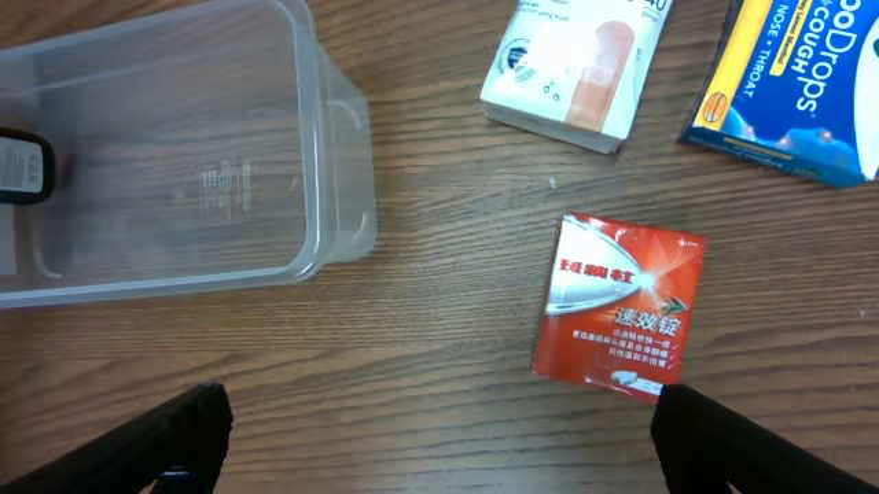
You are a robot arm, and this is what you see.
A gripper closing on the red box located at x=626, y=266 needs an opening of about 6.9 cm.
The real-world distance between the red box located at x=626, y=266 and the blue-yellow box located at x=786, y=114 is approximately 10.1 cm.
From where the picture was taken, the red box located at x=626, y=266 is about 22.5 cm away.
